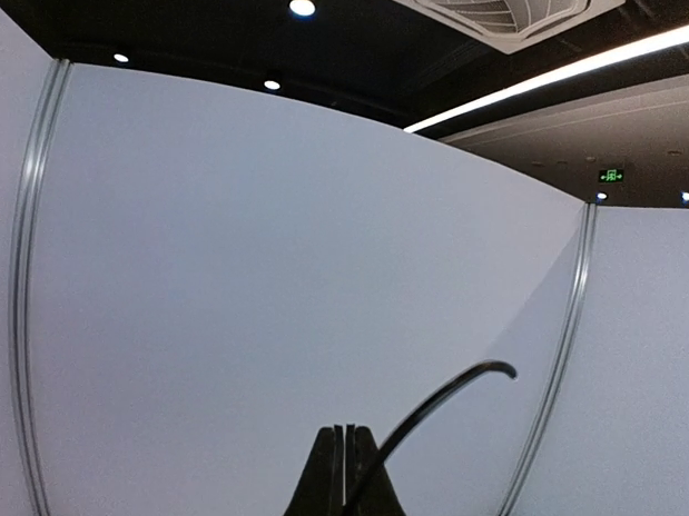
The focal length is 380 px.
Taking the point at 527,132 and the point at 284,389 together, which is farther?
the point at 527,132

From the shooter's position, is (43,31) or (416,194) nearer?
(416,194)

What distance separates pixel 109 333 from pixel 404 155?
0.614 meters

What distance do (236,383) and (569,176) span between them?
13.400 feet

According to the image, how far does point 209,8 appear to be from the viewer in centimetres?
254.8

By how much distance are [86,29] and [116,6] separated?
0.576 meters

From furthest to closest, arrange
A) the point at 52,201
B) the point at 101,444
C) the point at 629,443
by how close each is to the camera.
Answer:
the point at 629,443
the point at 101,444
the point at 52,201

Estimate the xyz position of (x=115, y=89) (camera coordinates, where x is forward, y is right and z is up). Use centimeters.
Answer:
(50.9, -38.1, 27.8)

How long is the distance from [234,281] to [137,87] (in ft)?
1.216

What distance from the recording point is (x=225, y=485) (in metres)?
0.640

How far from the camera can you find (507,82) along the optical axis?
2644 millimetres

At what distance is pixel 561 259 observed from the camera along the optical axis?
0.838 meters

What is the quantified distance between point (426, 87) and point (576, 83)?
1.671m

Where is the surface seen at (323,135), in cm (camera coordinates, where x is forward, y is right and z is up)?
(62.7, -3.6, 21.1)

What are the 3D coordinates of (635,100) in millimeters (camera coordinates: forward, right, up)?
(1908, 1987, 1060)

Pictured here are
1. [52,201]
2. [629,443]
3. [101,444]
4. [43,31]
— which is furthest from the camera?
[43,31]

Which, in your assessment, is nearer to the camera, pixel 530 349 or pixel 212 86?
pixel 212 86

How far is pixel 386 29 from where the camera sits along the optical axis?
105.60 inches

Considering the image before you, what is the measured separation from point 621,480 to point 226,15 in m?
3.658

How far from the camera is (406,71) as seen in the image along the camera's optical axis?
3365 millimetres

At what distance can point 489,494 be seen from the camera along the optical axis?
865 millimetres

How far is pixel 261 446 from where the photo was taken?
654 millimetres

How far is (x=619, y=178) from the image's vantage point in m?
3.028
